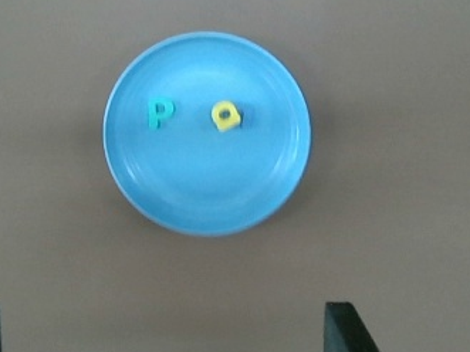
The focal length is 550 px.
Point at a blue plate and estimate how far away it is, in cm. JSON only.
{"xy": [202, 179], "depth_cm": 54.9}
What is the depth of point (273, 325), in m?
0.582
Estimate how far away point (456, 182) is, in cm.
55.0
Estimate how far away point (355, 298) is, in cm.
57.4
